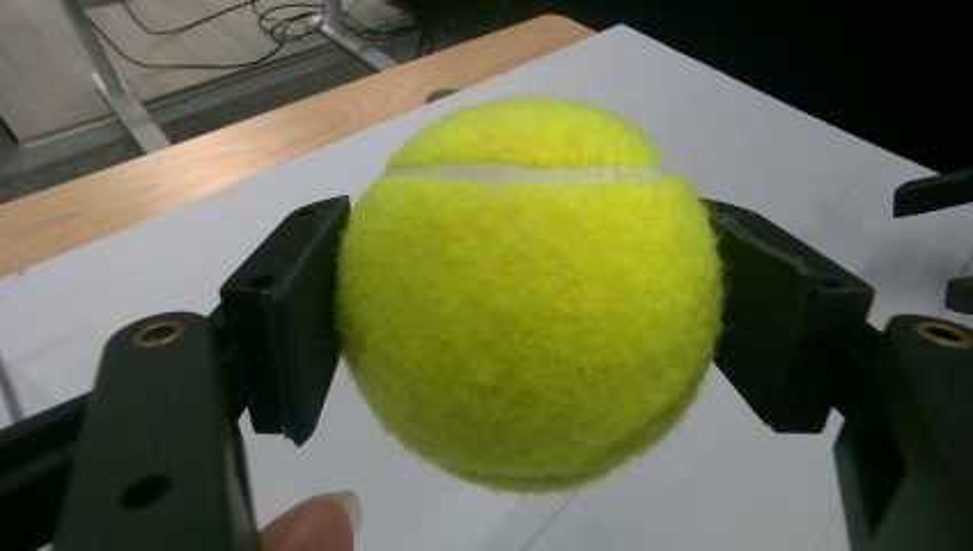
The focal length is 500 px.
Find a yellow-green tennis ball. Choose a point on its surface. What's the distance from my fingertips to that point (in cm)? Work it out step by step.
Where the fingertips would meet: at (508, 253), depth ≈ 10.8 cm
Yellow-green tennis ball: at (531, 283), depth ≈ 7.3 cm
Ahead = object depth - fingertip depth = 7.3 - 10.8 = -3.5 cm
Right of the fingertips ≈ 0.2 cm
Down from the fingertips ≈ 0.6 cm
Total distance = √(ahead² + right² + down²) = √((-3.5)² + 0.2² + 0.6²) = 3.6 cm
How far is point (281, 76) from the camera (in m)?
1.754
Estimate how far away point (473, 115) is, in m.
0.088
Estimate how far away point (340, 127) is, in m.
0.445
